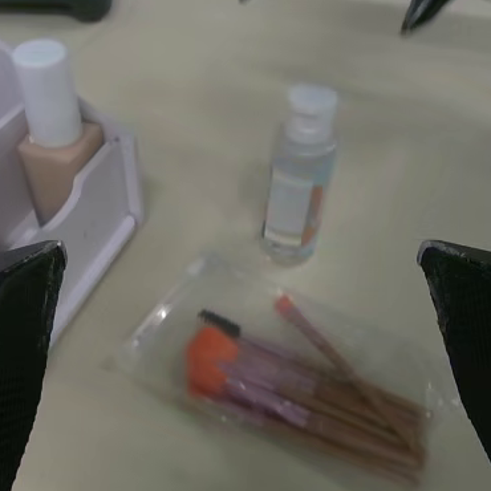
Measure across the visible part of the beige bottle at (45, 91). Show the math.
Actual span ≈ 6.9 cm
Endpoints: (31, 41), (72, 183)
Span in the image = √((72 − 31)² + (183 − 41)²) = 148 px
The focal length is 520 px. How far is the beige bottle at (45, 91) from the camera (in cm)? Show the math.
Depth = focal length × actual span ÷ span in the image = 520 × 6.9 ÷ 148 = 24.2 cm
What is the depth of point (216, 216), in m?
0.32
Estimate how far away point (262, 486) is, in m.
0.21
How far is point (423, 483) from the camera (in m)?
0.21
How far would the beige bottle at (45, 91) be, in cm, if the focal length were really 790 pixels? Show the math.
Depth = focal length × actual span ÷ span in the image = 790 × 6.9 ÷ 148 = 36.8 cm
